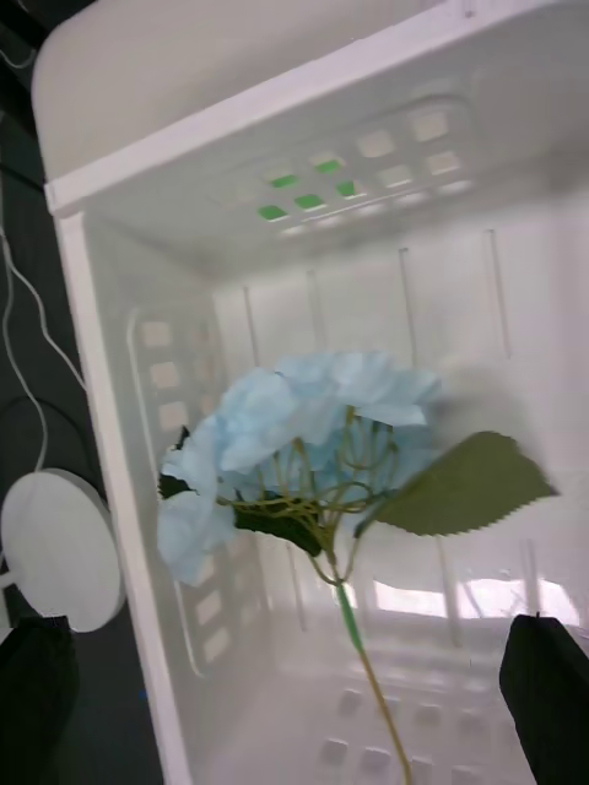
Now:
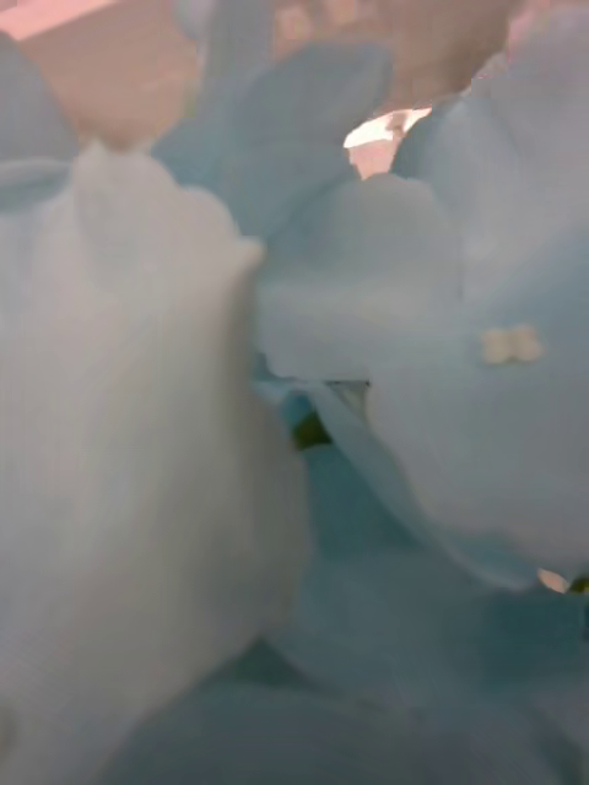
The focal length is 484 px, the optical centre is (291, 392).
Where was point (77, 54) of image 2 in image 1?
[167, 194]
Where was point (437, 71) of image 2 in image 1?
[543, 170]
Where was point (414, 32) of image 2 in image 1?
[518, 137]
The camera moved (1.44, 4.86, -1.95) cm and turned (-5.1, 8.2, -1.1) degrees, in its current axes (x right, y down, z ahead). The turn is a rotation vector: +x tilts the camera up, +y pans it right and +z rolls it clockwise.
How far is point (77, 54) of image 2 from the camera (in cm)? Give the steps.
Same point in image 1: (167, 194)
Lens distortion: too large to triangulate
Depth by eye: about 23.9 cm
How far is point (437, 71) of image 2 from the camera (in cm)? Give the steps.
Same point in image 1: (543, 170)
Lens distortion: small
Corrected for the turn = (543, 170) rotated by (5.1, -8.2, 1.1) degrees = (474, 136)
Parallax in y = 136 - 71 = 65 px
Pixels from centre = 136 - 392 = -256 px
Depth = (focal length * move down - pixels from centre * move ahead) / parallax = (484 * 4.86 - (-256) * (-1.95)) / 65 = (2352.24 - 499.2) / 65 = 1853.04 / 65 = 28.5 cm
